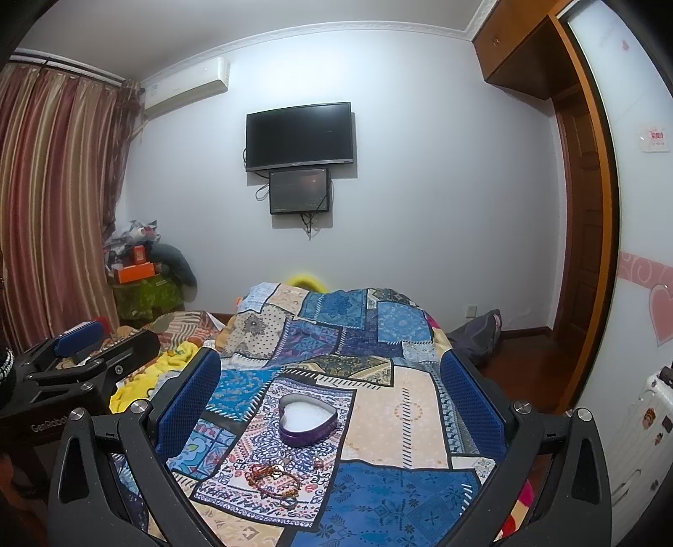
[request] Which is closer to where the photo was taken from, the point at column 449, row 445 or the point at column 158, row 205?
(A) the point at column 158, row 205 (B) the point at column 449, row 445
[reply] B
[request] Is the point at column 422, row 260 more distant from the camera than 0.71 metres?
(A) Yes (B) No
[reply] A
[request] Find the distance between the point at column 345, row 81 and the camera.
(A) 4.21 metres (B) 1.44 metres (C) 2.06 metres (D) 2.94 metres
[reply] B
[request] Estimate the camera's range to the point at column 199, row 289.
(A) 3.79 metres (B) 7.54 metres (C) 1.91 metres (D) 14.97 metres
[reply] C
[request] The point at column 348, row 100 is how far from the camera?
(A) 1.48 metres (B) 2.75 metres
[reply] A
[request] For the log: distance between the point at column 449, row 445 and the point at column 199, row 289?
(A) 2.01 metres (B) 1.25 metres (C) 0.48 metres (D) 0.78 metres
[reply] A
[request] How far are the point at column 345, row 81 and the point at column 422, row 260 from each other?
(A) 0.73 metres (B) 2.61 metres (C) 1.38 metres
[reply] C
[request] Tell me how far into the scene the point at column 243, row 137 sits, measured from the camera.
(A) 2.52 metres (B) 0.66 metres (C) 1.04 metres (D) 1.62 metres
[reply] D
